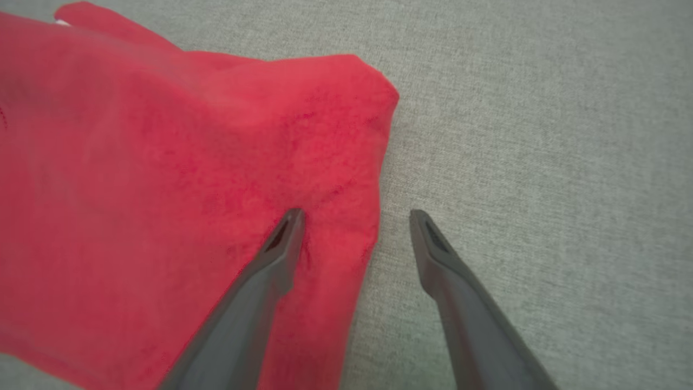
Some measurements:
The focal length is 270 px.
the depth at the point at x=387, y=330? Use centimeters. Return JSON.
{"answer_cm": 10.6}
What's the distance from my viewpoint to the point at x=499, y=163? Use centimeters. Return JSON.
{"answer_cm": 12.6}
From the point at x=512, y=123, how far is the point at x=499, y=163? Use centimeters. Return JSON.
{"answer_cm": 2.5}
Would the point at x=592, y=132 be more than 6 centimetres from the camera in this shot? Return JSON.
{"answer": true}
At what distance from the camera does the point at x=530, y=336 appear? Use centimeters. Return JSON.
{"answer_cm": 10.2}
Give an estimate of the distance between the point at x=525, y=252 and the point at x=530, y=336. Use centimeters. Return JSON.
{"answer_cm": 3.3}
